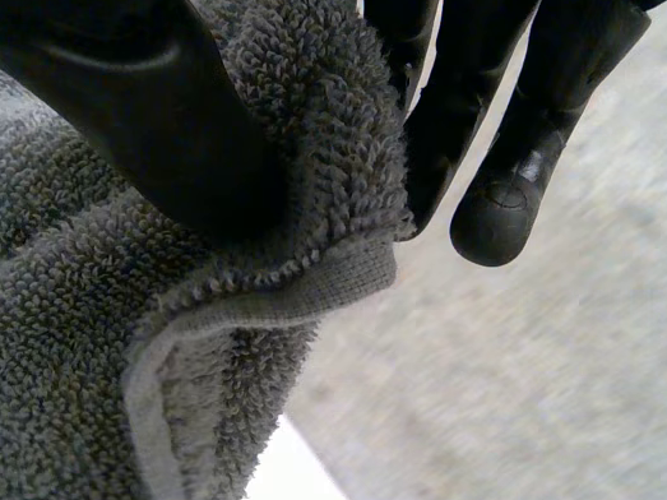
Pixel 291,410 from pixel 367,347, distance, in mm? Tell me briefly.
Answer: Straight line: 159 millimeters.
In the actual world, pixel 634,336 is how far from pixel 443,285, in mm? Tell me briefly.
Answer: Just about 247 millimeters.
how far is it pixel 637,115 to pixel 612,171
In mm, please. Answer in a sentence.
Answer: That's roughly 76 millimeters.
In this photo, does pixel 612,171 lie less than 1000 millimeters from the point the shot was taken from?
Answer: Yes
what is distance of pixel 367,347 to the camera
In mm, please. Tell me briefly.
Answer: Looks like 742 millimeters.
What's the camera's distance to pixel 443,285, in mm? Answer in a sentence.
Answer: It's roughly 712 millimeters from the lens.
